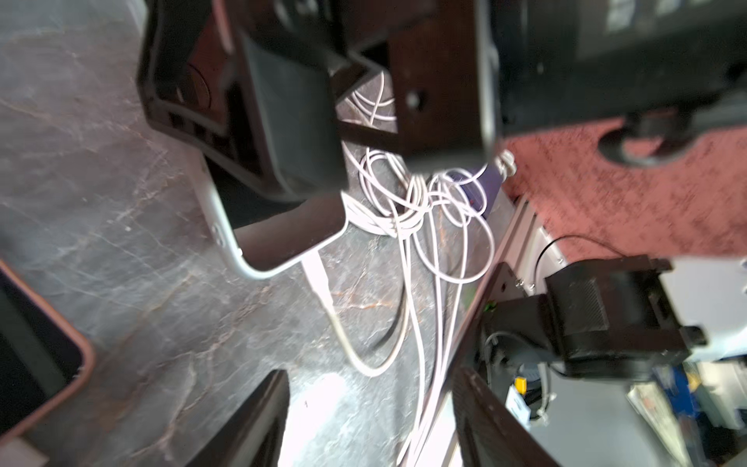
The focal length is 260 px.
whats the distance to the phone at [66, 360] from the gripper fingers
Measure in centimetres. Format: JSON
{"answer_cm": 13.8}
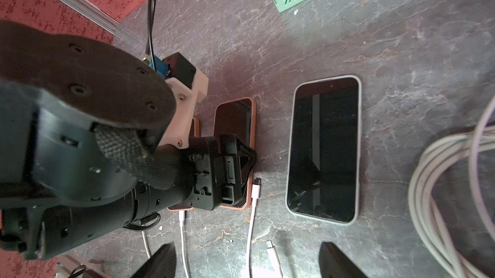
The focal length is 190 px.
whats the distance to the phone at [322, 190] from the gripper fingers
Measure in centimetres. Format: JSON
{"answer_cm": 13.8}
